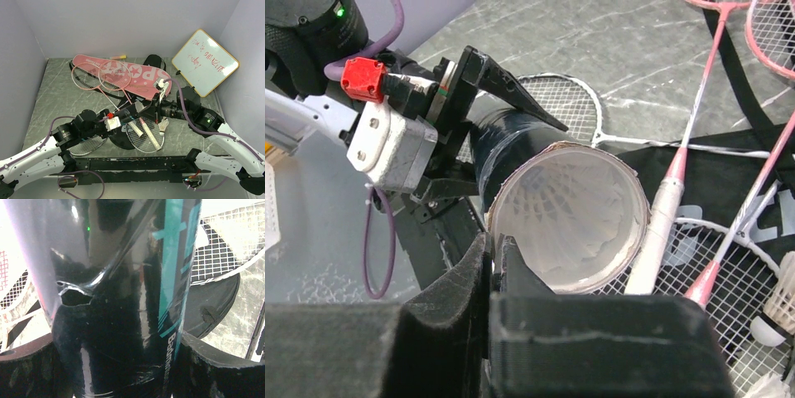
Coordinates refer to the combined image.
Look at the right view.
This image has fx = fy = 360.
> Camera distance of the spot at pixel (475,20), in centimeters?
That's 67.2 cm.
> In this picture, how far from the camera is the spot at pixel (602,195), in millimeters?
Roughly 173 mm from the viewpoint.
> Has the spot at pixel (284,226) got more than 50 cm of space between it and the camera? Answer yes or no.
yes
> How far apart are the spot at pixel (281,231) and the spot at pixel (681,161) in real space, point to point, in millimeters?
Somewhere around 701 mm.
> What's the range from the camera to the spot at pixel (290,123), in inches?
The spot at pixel (290,123) sits about 27.7 in away.
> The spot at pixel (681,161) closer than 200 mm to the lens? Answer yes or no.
no
